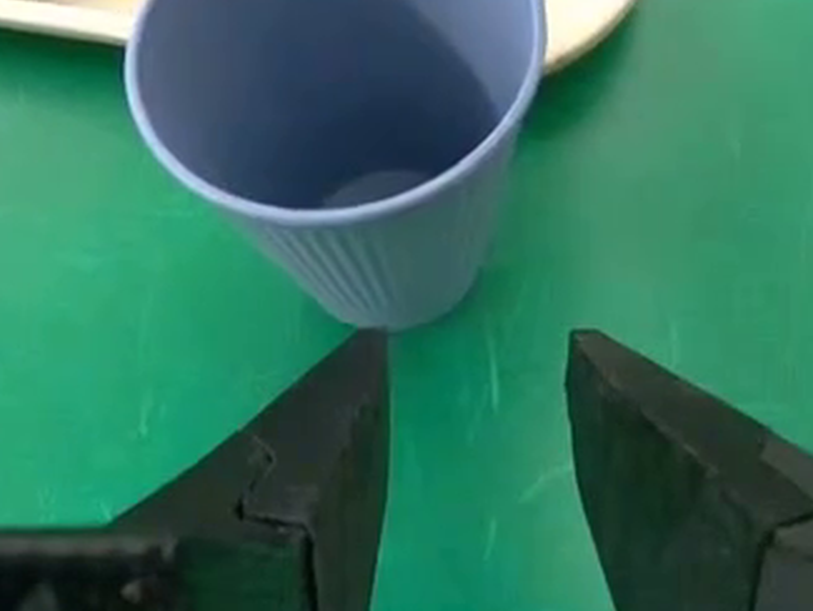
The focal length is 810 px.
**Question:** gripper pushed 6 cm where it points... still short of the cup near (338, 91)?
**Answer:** yep

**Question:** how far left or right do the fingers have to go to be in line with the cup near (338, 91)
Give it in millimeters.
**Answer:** I'd say 29 mm left.

